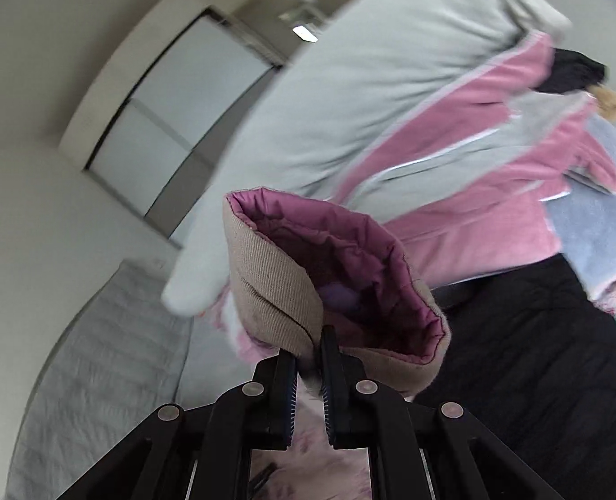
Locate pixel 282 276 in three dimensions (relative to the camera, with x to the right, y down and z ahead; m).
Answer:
(-0.010, 0.010, 0.108)

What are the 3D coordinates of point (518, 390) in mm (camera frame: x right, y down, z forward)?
(199, 130, 181)

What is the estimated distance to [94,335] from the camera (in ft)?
3.332

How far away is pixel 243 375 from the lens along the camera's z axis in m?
0.848

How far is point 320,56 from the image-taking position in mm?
220

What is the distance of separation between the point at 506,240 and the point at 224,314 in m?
0.570

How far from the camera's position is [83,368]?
2.740 ft

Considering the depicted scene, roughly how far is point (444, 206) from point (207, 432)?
0.902 ft

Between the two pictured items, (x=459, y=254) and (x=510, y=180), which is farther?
(x=459, y=254)

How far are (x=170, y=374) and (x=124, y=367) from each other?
9.98 inches

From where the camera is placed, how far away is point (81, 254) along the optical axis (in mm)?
1322

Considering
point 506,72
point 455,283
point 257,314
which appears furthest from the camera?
point 455,283

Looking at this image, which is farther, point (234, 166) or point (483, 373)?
point (234, 166)

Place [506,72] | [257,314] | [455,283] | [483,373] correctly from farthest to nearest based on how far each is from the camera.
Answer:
1. [455,283]
2. [483,373]
3. [506,72]
4. [257,314]

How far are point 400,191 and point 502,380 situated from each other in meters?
0.224

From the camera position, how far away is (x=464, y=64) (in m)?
0.184

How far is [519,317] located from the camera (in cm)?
22.8

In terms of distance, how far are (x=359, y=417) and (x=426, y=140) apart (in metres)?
0.255

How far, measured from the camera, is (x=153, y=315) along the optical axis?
1.431 metres

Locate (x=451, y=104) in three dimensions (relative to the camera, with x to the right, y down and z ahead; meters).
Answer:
(0.132, -0.136, 0.208)

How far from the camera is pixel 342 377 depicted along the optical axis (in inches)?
3.44

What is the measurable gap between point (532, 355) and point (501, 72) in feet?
0.888
